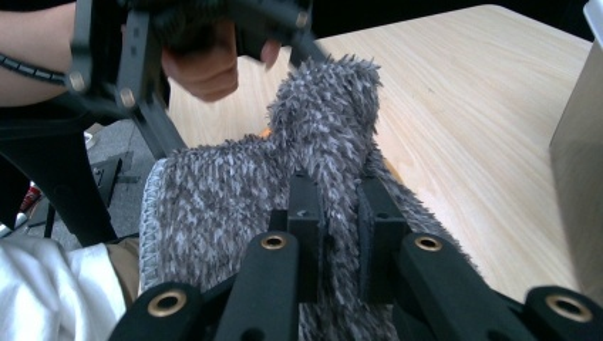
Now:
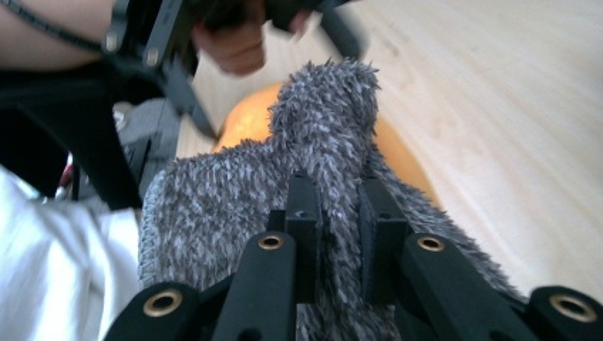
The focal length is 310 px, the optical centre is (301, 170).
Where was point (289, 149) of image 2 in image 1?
moved
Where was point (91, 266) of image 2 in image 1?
[61, 308]
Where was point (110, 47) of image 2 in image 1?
moved
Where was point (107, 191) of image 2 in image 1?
[75, 224]
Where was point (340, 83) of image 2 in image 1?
moved
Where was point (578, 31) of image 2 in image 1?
[515, 78]
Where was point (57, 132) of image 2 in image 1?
[25, 166]
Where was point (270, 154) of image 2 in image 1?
moved
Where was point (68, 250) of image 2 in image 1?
[37, 293]
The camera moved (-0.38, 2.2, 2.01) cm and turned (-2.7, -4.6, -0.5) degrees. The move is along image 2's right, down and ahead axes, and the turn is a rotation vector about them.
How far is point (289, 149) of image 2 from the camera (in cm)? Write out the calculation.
Same point in image 1: it moved, so can't triangulate
Estimated depth: about 10.0 cm
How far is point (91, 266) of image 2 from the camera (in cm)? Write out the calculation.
Same point in image 1: (61, 308)
Lens distortion: small
Corrected for the turn = (61, 308) rotated by (2.7, 4.6, 0.5) degrees = (101, 282)
Shift in y = 282 - 266 = 16 px
Pixels from centre = 282 - 170 = 112 px
Depth = (focal length * move down - pixels from centre * move ahead) / shift = (310 * 2.2 - 112 * 2.01) / 16 = (682 - 225.12) / 16 = 456.88 / 16 = 28.6 cm
